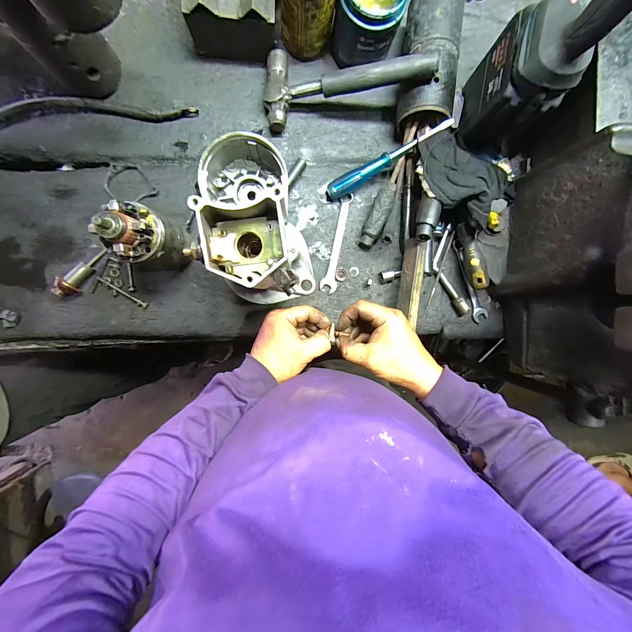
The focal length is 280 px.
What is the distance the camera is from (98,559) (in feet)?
0.770

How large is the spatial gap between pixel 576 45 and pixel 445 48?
157mm

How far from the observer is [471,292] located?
48.9cm

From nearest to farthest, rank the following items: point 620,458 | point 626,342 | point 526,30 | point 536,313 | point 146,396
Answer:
1. point 626,342
2. point 526,30
3. point 536,313
4. point 146,396
5. point 620,458

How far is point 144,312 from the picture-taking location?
1.520ft

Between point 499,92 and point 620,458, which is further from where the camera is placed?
point 620,458

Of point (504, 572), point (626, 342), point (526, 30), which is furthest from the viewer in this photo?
point (526, 30)

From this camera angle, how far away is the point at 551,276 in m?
0.366

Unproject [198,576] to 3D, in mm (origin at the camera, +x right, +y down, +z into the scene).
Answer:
(-63, 139, 150)

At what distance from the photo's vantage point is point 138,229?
12.98 inches

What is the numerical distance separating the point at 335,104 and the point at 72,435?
1.699 metres

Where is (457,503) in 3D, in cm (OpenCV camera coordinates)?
(9.9, 13.2, 19.8)

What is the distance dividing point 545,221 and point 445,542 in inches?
16.32

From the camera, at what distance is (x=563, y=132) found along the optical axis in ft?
1.251

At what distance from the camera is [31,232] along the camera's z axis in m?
0.449

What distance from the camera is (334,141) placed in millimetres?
461

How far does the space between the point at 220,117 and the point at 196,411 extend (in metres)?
0.442

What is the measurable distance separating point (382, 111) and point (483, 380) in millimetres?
900

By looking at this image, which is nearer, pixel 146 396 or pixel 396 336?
pixel 396 336

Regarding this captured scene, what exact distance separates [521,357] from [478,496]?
33.8 cm

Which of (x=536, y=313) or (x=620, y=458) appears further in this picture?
(x=620, y=458)

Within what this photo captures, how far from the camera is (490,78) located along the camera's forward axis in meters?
0.397

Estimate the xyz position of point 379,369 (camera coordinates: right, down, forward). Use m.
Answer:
(0.076, 0.064, 0.337)
